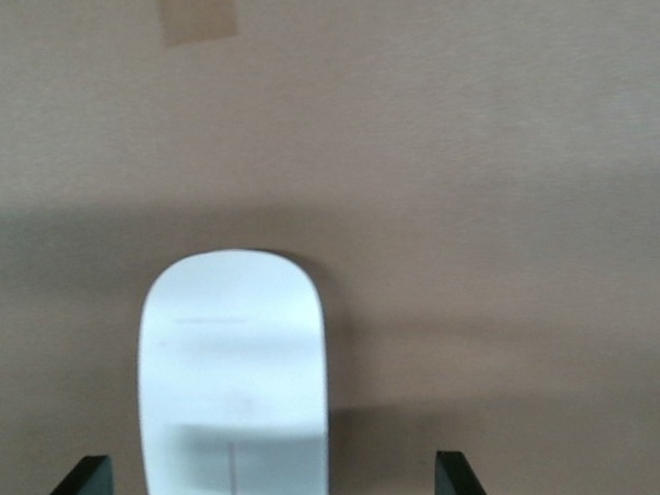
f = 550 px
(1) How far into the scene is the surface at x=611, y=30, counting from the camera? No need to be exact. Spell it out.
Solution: seven inches
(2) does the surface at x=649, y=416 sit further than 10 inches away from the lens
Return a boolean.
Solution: false
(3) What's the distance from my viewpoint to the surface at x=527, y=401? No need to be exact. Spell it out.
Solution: seven inches
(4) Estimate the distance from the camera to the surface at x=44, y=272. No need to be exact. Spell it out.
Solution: seven inches
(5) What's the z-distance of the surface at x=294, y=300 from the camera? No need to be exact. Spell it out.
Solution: seven inches
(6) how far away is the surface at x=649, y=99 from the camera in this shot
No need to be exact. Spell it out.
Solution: seven inches
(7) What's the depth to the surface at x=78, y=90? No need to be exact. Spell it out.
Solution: seven inches
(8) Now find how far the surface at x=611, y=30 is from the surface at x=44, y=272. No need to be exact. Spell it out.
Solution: eight inches
